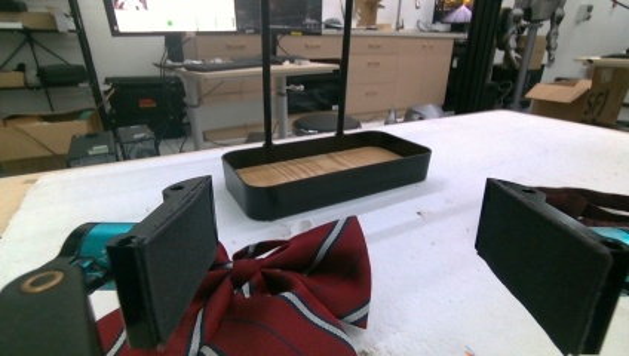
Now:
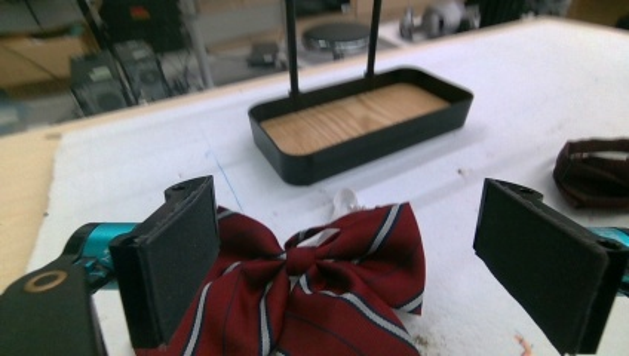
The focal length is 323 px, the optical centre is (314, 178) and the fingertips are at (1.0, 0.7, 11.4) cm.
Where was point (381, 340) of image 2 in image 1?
[318, 338]
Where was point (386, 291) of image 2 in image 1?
[331, 301]
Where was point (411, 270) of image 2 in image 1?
[356, 281]
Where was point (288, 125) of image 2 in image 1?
[260, 172]
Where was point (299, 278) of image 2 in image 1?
[242, 285]
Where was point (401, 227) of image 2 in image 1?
[346, 237]
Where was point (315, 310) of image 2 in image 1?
[252, 310]
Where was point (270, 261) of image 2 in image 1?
[216, 270]
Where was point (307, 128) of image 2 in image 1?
[277, 174]
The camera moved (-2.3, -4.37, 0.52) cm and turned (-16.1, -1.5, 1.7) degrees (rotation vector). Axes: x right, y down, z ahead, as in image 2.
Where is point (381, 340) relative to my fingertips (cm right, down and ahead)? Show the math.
Same point in image 1: (318, 338)
Lens distortion: small
With the camera's turn undone = (318, 338) rotated by (16.1, 1.5, -1.7) degrees = (329, 236)
Shift in y = 236 - 340 = -104 px
Pixels from centre = 236 - 178 = 58 px
Depth = (focal length × move down - pixels from centre × move ahead) / shift = (323 × (-4.37) - 58 × 0.52) / (-104) = (-1411.51 - 30.16) / (-104) = -1441.67 / (-104) = 13.9 cm
Right of the camera = (x - centre x) × depth / focal length = (381 - 314) × 13.9 / 323 = 2.9 cm
Down from the camera = (y - centre y) × depth / focal length = (340 - 178) × 13.9 / 323 = 7.0 cm
From the fingertips = (right, down, depth) - fingertips = (2.9, 7.0, 13.9) - (1.0, 0.7, 11.4) = (1.9, 6.3, 2.5) cm
Is that point where the fingertips would close? no
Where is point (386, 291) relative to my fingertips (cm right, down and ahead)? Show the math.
Same point in image 1: (331, 301)
Lens distortion: small
With the camera's turn undone = (331, 301) rotated by (16.1, 1.5, -1.7) degrees = (340, 204)
Shift in y = 204 - 291 = -87 px
Pixels from centre = 204 - 178 = 26 px
Depth = (focal length × move down - pixels from centre × move ahead) / shift = (323 × (-4.37) - 26 × 0.52) / (-87) = (-1411.51 - 13.52) / (-87) = -1425.03 / (-87) = 16.4 cm
Right of the camera = (x - centre x) × depth / focal length = (386 - 314) × 16.4 / 323 = 3.7 cm
Down from the camera = (y - centre y) × depth / focal length = (291 - 178) × 16.4 / 323 = 5.7 cm
From the fingertips = (right, down, depth) - fingertips = (3.7, 5.7, 16.4) - (1.0, 0.7, 11.4) = (2.7, 5.0, 5.0) cm
Is that point where the fingertips would close? no
